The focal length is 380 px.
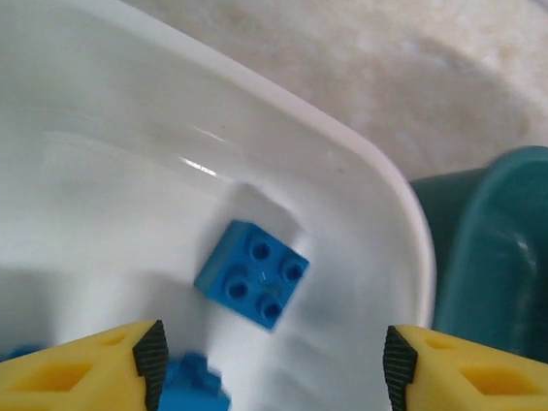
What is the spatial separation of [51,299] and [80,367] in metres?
0.07

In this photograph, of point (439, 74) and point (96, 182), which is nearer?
point (96, 182)

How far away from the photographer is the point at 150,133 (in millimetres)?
131

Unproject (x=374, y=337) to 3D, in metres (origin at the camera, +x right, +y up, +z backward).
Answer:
(0.034, -0.045, -0.128)

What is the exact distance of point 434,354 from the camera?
73mm

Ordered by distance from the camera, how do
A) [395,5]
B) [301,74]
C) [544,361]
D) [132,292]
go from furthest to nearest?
[544,361], [395,5], [301,74], [132,292]

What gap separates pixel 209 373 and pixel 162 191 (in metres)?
0.07

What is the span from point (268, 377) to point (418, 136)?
5.66 inches

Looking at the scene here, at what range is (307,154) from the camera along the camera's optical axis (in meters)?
0.12

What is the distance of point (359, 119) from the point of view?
0.617 feet

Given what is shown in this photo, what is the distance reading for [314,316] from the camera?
15.5 centimetres

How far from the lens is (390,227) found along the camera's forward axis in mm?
123

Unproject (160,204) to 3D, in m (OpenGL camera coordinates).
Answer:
(-0.043, 0.001, -0.143)

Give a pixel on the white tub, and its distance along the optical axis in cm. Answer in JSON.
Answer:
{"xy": [114, 161], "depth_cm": 13.5}

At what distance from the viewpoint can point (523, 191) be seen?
0.602ft

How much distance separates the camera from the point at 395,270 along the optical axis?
125 millimetres

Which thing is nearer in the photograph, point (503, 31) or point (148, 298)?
point (148, 298)

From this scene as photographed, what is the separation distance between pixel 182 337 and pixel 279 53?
127mm
